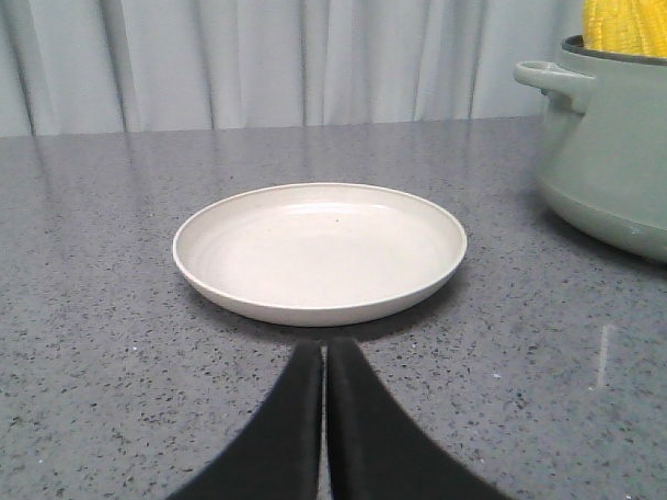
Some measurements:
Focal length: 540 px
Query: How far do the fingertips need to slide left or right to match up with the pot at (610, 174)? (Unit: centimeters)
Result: right by 19.1 centimeters
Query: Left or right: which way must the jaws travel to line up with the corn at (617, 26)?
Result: right
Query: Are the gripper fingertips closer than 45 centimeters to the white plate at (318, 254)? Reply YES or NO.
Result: YES
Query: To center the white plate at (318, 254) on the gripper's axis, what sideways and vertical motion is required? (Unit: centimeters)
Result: right by 0.2 centimeters, then down by 7.9 centimeters
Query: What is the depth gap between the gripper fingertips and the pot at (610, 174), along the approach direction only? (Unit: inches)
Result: about 9.4 inches
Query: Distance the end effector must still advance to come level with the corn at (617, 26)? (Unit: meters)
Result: about 0.319 meters
